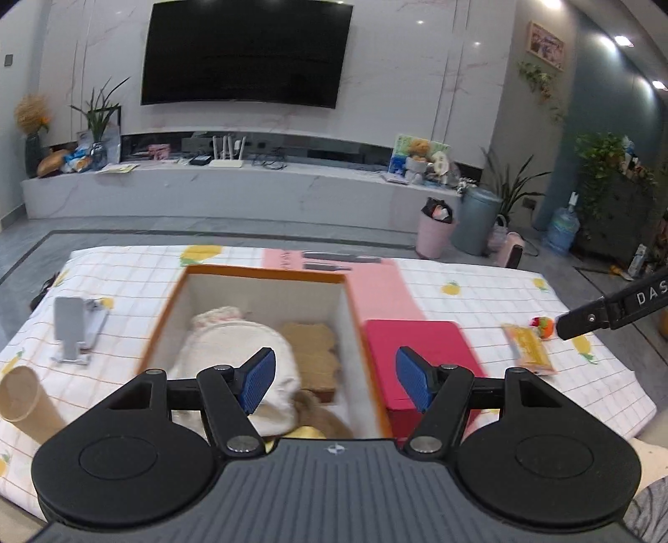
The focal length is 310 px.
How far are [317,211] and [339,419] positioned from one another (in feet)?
5.157

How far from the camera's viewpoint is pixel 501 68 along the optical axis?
5.331 ft

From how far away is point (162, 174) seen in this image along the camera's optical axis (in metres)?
1.502

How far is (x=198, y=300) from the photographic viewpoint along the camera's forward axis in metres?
0.395

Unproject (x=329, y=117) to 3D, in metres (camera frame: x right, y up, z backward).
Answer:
(-0.045, 0.980, -1.736)

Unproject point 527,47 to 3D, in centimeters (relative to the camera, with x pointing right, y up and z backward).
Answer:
(142.7, 173.1, -152.0)

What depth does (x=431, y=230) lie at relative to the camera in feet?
5.189

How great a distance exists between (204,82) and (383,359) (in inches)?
71.49

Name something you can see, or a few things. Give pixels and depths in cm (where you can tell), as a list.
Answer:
- orange box (267, 273): 39.1 cm
- red box (418, 347)

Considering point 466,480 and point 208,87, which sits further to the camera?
point 208,87

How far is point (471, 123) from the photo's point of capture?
1850 millimetres

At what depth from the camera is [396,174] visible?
6.437ft

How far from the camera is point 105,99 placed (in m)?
1.328

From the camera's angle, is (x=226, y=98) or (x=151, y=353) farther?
(x=226, y=98)

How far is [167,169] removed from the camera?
58.95 inches

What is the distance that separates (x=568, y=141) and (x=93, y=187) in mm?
3601

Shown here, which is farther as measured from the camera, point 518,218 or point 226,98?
point 518,218

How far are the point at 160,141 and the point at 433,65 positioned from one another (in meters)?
1.813
